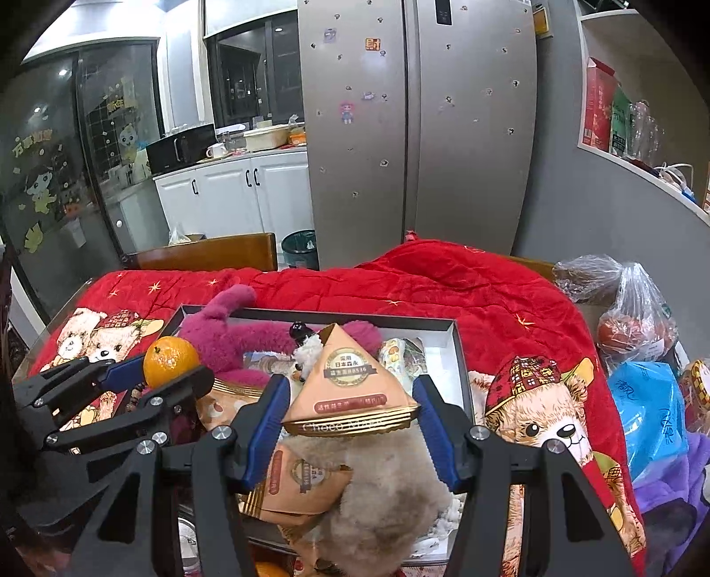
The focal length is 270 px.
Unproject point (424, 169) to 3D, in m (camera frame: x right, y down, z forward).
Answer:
(0.278, -0.515, 0.907)

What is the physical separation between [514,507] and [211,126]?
2.23 m

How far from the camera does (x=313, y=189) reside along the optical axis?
104.1 cm

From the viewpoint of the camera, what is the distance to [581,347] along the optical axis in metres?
0.23

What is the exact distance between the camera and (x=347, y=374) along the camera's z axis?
0.11m

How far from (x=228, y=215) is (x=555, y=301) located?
70.88 inches

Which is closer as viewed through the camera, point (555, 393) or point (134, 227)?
point (555, 393)

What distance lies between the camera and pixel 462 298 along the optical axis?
318 mm

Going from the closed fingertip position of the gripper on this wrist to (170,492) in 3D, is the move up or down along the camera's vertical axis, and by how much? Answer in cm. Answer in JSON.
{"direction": "down", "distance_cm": 2.1}

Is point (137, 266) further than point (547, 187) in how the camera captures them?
No

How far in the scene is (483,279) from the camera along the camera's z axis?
12.59 inches

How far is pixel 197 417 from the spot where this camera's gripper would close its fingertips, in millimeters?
129

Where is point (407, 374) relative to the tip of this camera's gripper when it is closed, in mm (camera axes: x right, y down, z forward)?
(45, 18, 81)

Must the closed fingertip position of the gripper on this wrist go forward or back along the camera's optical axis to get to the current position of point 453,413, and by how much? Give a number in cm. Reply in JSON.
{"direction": "back", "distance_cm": 4.5}

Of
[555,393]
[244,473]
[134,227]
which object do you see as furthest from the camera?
[134,227]

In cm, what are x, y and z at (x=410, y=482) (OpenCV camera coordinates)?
(2.6, 7.6, 9.9)

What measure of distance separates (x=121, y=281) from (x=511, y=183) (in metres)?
1.26

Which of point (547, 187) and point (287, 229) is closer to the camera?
point (547, 187)

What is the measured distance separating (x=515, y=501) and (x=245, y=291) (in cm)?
32.9

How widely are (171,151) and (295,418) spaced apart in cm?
199.7

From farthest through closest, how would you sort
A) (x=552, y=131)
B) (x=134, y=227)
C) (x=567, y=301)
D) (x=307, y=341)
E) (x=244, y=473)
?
(x=134, y=227), (x=552, y=131), (x=567, y=301), (x=307, y=341), (x=244, y=473)

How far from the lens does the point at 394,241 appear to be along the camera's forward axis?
1.14 metres

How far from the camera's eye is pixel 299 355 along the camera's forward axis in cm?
14.9

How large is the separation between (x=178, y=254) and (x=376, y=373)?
1.880 feet

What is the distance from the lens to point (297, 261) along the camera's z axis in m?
1.43

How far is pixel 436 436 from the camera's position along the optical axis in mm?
81

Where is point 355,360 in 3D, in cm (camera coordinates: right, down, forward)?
(0.2, 2.3, 11.7)
